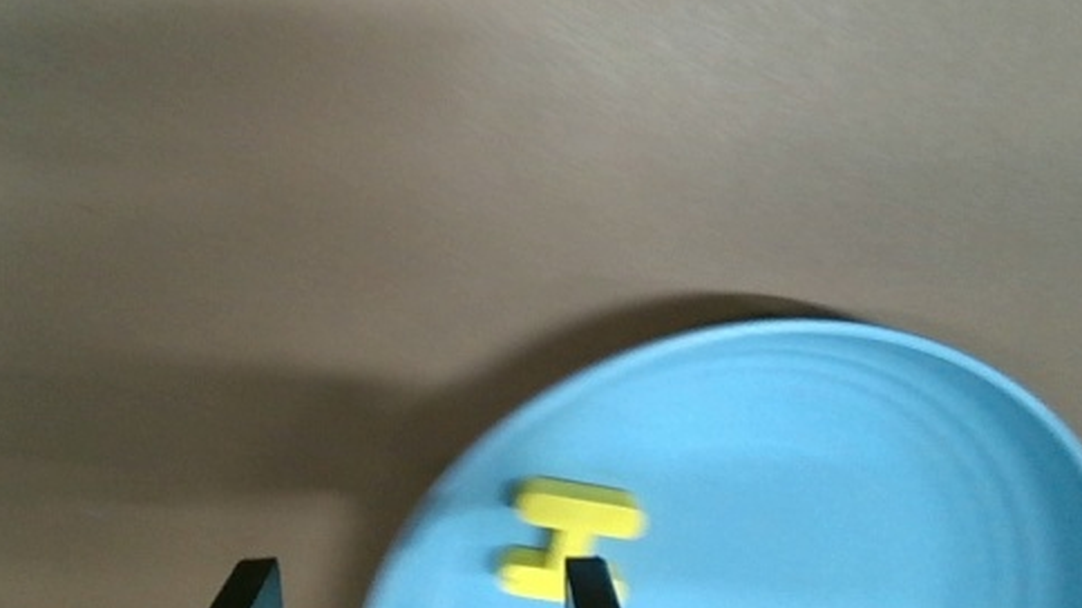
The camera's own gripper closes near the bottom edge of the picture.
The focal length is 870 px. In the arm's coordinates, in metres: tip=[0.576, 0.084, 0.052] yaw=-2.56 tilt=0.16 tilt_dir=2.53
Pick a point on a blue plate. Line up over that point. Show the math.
Blue plate: pixel (877, 524)
Spot straight below the gripper: (420, 504)
Error right in the image ≈ 0.121 m
Error up in the image ≈ -0.024 m
Image right, in the arm's axes = (cos(yaw), sin(yaw)) = (cos(-2.56), sin(-2.56)) = (-0.836, -0.549)
Image up, in the arm's axes = (-sin(yaw), cos(yaw)) = (0.549, -0.836)
Move = error right * image right + error up * image up = 0.121 * (-0.836, -0.549) + (-0.024) * (0.549, -0.836) = (-0.114, -0.046) m
New position = tip + move = (0.576, 0.084) + (-0.114, -0.046) = (0.462, 0.038) m
Length of the move = sqrt((-0.114)^2 + (-0.046)^2) = 0.123 m
Already lined up (within 0.02 m)? 0.123 >= 0.02, so no
